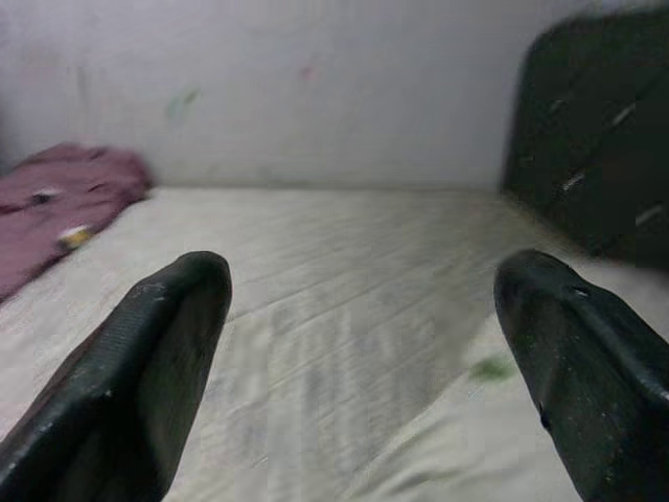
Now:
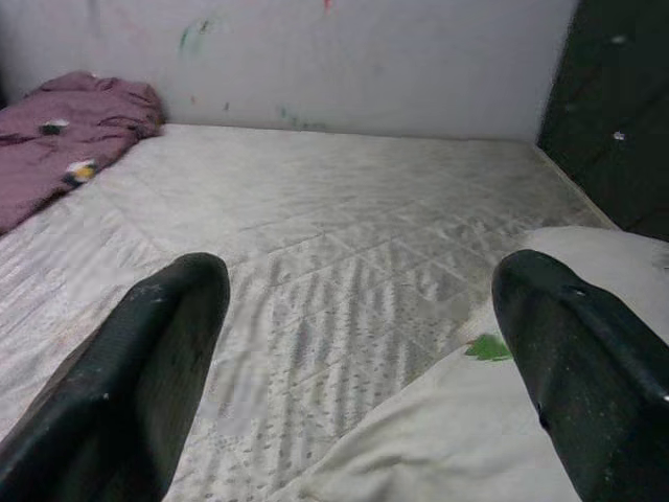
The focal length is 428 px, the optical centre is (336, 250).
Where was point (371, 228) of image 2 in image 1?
[362, 275]
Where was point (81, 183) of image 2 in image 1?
[75, 248]
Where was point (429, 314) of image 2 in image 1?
[426, 351]
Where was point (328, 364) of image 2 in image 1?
[338, 404]
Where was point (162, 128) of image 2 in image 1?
[150, 192]
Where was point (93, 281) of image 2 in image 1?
hidden
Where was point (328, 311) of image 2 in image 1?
[332, 355]
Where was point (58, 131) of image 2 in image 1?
[49, 199]
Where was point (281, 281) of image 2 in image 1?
[285, 330]
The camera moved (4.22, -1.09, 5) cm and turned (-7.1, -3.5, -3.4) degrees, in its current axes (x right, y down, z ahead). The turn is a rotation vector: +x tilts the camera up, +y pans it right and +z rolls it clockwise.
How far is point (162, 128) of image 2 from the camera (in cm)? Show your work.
Match in image 1: (150, 192)
Lens distortion: small
Corrected for the turn = (150, 192) rotated by (7.1, 3.5, 3.4) degrees = (181, 129)
Parallax in x = 181 − 162 = 19 px
Pixels from centre = 181 − 336 = -155 px
Depth = (focal length × move right − pixels from centre × move ahead) ÷ parallax = (428 × 4.22 − (-155) × 5) ÷ 19 = (1806.16 − (-775)) ÷ 19 = 2581.16 ÷ 19 = 135.9 cm
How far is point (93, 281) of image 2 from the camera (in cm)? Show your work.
Match in image 1: hidden, so can't triangulate
Depth by eye ≈ 70.6 cm
